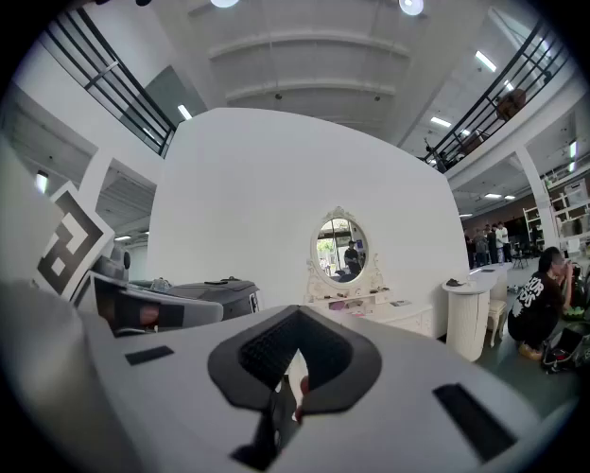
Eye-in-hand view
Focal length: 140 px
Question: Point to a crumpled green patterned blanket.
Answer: I can't answer that: there isn't a crumpled green patterned blanket in the photo.

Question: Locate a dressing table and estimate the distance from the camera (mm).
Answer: column 356, row 304, 1020 mm

